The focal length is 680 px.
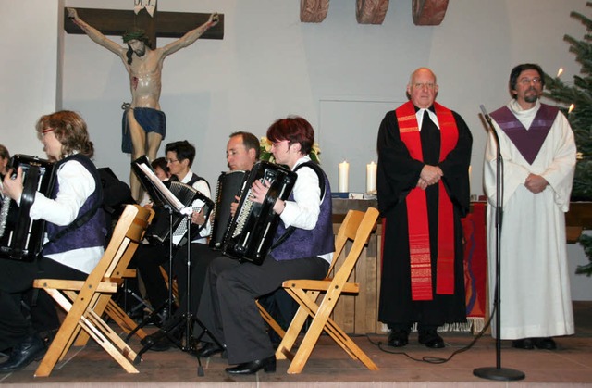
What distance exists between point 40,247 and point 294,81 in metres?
4.91

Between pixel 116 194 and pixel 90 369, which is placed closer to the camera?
pixel 90 369

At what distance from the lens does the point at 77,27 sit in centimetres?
743

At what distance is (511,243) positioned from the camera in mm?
4699

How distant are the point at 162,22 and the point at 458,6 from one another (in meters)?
3.58

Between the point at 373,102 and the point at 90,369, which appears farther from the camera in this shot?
the point at 373,102

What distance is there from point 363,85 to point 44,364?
5.53 m

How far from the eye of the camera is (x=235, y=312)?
3578 millimetres

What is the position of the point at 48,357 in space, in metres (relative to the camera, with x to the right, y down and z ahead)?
(-1.30, 0.86, 3.57)

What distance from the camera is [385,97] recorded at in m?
8.20

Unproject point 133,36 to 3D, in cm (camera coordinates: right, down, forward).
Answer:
(-168, -162, 699)

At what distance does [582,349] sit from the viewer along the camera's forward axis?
15.1ft

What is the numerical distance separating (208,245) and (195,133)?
134 inches

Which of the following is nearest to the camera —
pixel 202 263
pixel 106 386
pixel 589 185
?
pixel 106 386

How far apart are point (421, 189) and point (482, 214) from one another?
29.8 inches

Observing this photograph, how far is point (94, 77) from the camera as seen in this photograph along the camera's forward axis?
795 centimetres

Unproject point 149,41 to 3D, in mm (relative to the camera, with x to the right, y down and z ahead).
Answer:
(-1583, -1648, 7312)

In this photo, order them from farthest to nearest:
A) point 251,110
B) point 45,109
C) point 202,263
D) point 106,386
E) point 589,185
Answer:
point 251,110 > point 45,109 > point 589,185 > point 202,263 > point 106,386

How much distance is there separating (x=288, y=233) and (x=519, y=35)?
576 centimetres

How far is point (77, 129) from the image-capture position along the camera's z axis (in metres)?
3.95

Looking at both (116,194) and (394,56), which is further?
(394,56)

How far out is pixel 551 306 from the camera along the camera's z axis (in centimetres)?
457

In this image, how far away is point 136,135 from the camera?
722 centimetres
